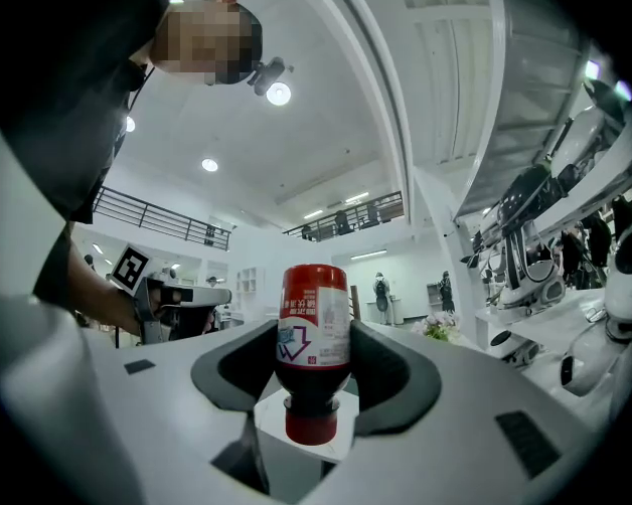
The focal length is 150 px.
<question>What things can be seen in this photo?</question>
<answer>Bottle, gripper jaws, person, robot arms, flowers, railings, ceiling lights</answer>
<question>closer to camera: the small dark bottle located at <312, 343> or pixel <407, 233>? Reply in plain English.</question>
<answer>Pretty sure it's the small dark bottle located at <312, 343>.</answer>
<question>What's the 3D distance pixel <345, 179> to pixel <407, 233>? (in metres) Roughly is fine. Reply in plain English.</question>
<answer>About 4.1 m, straight-line.</answer>
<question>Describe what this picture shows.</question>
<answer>A gripper holds a dark bottle with red ends upside down in a bright white room, with a person leaning in on the left and white robotic equipment on the right.</answer>
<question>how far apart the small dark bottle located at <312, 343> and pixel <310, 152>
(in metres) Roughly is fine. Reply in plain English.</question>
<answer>Just about 6.3 m.</answer>
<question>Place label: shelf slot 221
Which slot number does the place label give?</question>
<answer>The label gives slot number 221.</answer>
